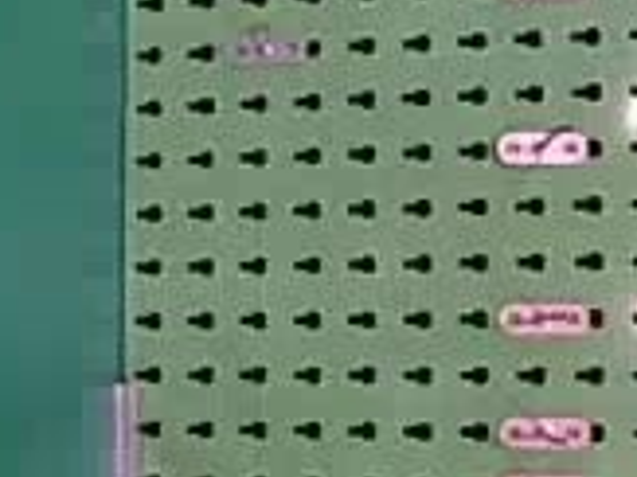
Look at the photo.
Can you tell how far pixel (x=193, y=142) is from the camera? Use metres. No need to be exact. Its depth is about 0.80 metres.
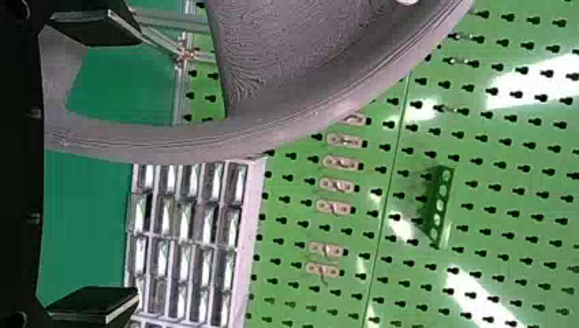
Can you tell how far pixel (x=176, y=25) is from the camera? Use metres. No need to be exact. Its depth is about 0.41 metres.
